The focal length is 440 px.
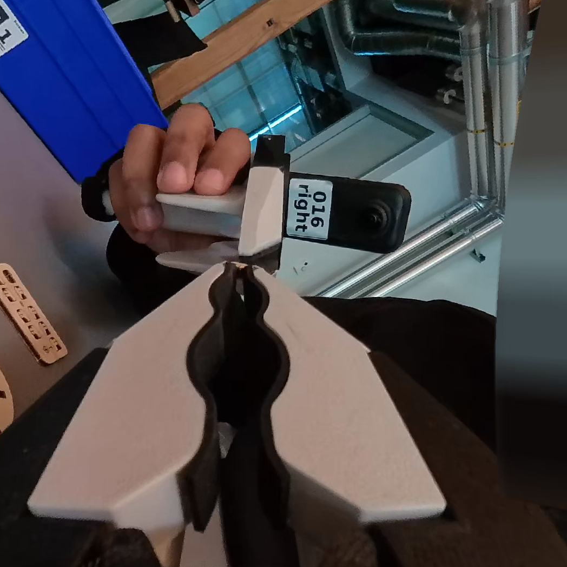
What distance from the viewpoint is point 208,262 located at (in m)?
0.205

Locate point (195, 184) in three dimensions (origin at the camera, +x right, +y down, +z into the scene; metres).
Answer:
(-0.043, -0.046, 0.207)

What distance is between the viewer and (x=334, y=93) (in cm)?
510.1

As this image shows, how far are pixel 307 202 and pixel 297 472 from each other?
0.816ft

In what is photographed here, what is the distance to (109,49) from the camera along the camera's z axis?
1.142 ft

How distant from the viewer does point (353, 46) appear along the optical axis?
3969mm

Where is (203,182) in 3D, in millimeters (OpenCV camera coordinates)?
(-38, -46, 205)

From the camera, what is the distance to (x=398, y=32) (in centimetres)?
355.6

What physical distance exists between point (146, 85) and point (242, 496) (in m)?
0.340

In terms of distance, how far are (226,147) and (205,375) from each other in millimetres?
162

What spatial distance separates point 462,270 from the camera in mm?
3319

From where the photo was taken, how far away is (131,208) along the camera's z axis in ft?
0.789

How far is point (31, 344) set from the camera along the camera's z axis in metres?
0.189

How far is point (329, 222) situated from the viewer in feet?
0.989

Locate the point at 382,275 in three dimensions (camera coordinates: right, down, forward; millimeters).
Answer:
(741, -44, 3447)
